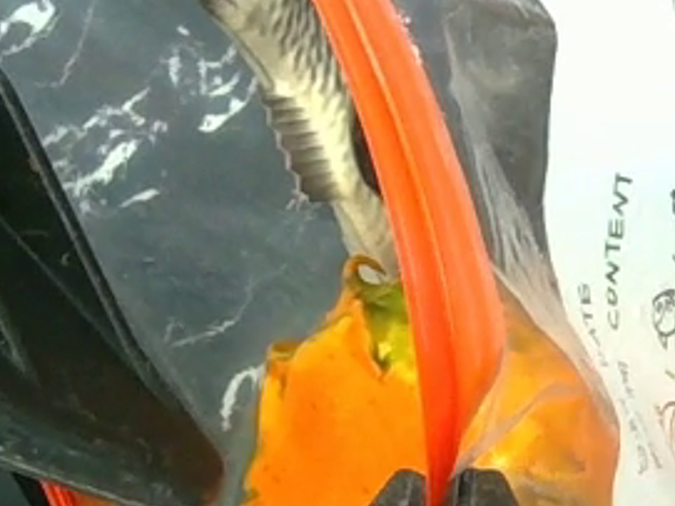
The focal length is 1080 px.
Operator: Find the real distance, not the image one, between the point at (242, 327) and the point at (8, 61). A rough figure will do.
Robot: 0.19m.
Operator: As seen in the photo, which lies farther from the camera: the point at (11, 200) or the point at (178, 285)?
Robot: The point at (178, 285).
Operator: What's the camera's distance to the point at (18, 51)? A rough figure will do.
Robot: 0.53m.
Operator: Find the distance between the point at (215, 170) and the camera. A rough figure will do.
Robot: 0.46m.
